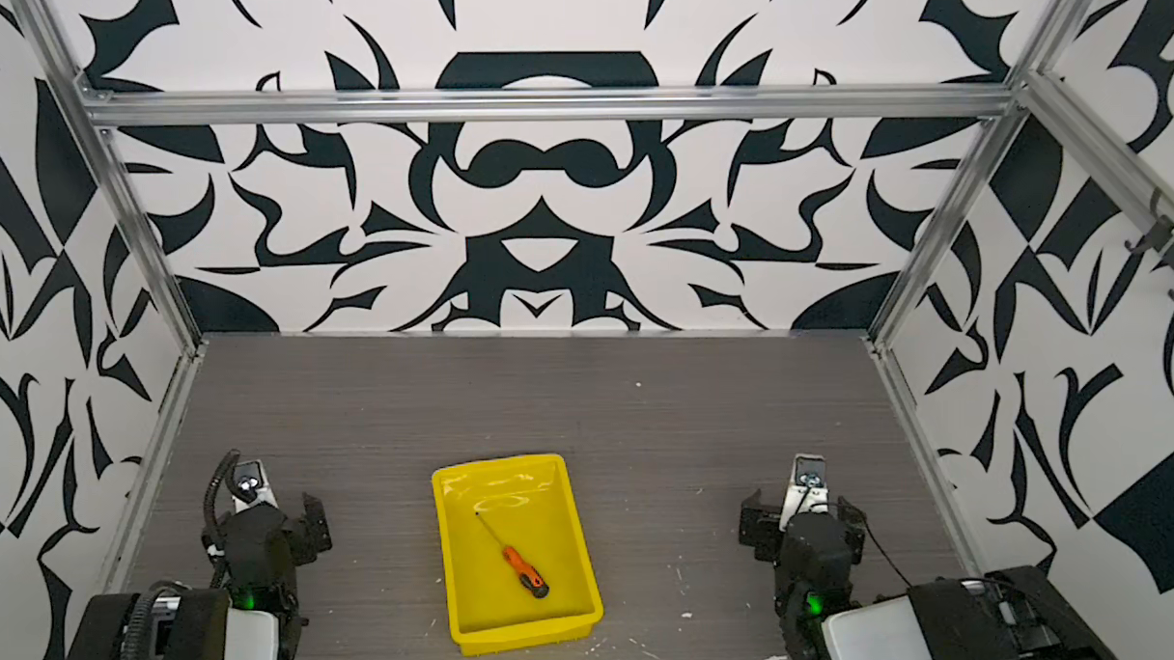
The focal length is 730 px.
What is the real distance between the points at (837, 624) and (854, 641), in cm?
2.6
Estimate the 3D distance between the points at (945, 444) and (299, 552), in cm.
95.7
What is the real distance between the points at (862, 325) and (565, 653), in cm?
81.1
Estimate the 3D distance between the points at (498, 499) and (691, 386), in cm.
39.6
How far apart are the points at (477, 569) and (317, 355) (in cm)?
52.1
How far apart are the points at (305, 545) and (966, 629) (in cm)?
67.2
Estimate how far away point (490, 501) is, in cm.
102.2
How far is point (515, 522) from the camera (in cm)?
99.9
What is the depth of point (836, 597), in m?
0.747
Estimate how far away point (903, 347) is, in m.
1.265
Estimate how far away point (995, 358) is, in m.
1.002
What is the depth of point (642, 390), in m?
1.178
